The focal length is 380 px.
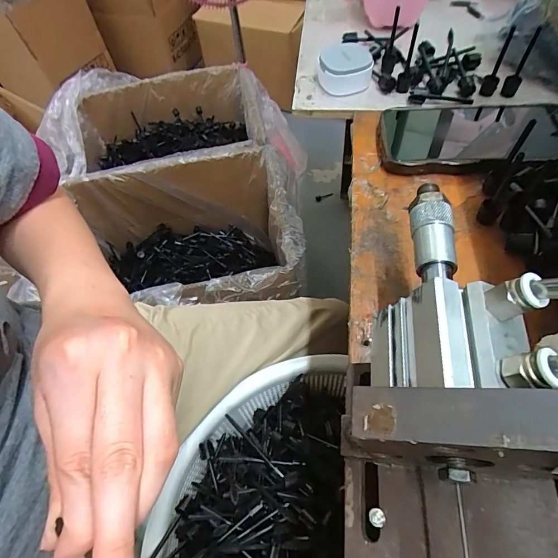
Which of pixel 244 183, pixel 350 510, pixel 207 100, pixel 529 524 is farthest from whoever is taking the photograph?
pixel 207 100

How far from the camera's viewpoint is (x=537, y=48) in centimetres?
37.6

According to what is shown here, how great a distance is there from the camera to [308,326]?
0.469m

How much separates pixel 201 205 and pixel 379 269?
63.1 centimetres

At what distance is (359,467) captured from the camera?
0.198 m

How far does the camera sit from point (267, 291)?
610 millimetres

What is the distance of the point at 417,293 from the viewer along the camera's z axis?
0.574 ft

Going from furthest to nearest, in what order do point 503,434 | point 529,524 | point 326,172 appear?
point 326,172 > point 529,524 > point 503,434

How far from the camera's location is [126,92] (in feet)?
3.108

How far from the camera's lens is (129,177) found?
0.756m

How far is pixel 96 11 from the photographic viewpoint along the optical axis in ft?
4.953

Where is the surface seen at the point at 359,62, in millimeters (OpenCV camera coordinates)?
(84, -225, 390)

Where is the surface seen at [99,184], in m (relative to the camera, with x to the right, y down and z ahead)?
(-0.363, -0.191, 0.759)

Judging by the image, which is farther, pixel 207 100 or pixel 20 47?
pixel 20 47

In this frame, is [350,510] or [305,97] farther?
[305,97]

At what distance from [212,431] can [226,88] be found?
85.4cm

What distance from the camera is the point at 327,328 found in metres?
0.471

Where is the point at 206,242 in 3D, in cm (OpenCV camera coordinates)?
(-17.2, -8.7, 89.5)

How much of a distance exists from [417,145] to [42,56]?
5.560 feet

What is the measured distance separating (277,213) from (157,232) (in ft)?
1.179

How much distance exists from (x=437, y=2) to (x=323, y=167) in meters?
0.868

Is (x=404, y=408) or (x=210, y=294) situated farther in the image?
(x=210, y=294)

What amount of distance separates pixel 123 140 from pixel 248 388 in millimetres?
869
